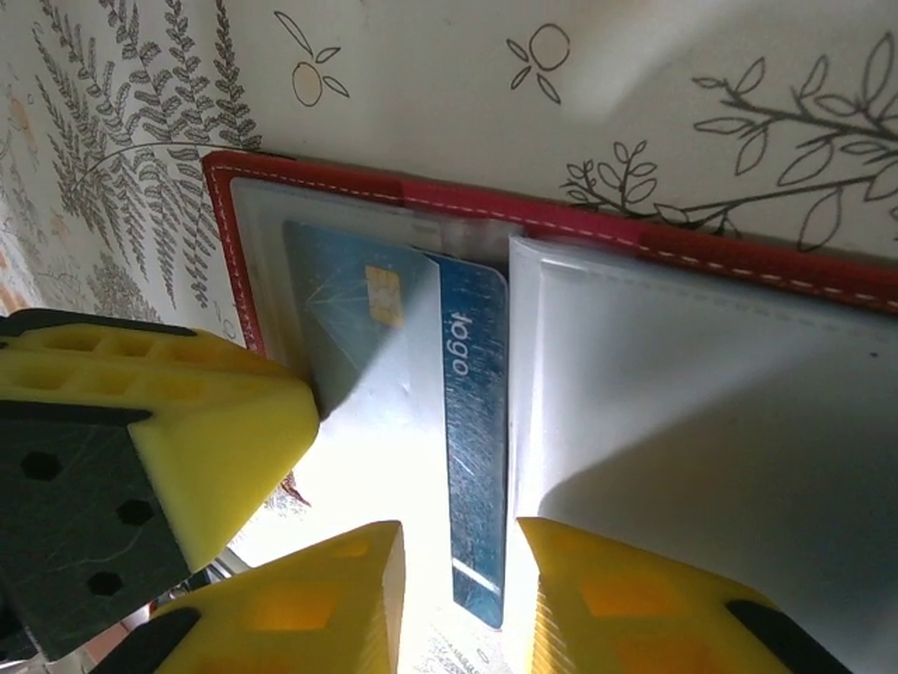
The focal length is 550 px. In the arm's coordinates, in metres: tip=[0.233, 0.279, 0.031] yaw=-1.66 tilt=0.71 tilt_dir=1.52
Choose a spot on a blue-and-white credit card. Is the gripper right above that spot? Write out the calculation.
Blue-and-white credit card: pixel (474, 421)
Spot straight below the gripper: (512, 495)
Gap right in the picture ≈ -0.008 m
Gap up in the picture ≈ 0.013 m
Picture right, in the arm's axes = (cos(yaw), sin(yaw)) = (cos(-1.66), sin(-1.66)) = (-0.089, -0.996)
Picture up, in the arm's axes = (-sin(yaw), cos(yaw)) = (0.996, -0.089)
Move = gap right × picture right + gap up × picture up = -0.008 × (-0.089, -0.996) + 0.013 × (0.996, -0.089) = (0.014, 0.007) m
New position = tip + move = (0.233, 0.279) + (0.014, 0.007) = (0.247, 0.286) m
Length of the move = √(0.014² + 0.007²) = 0.016 m
Lined up (within 0.02 m)? 0.016 < 0.02, so yes
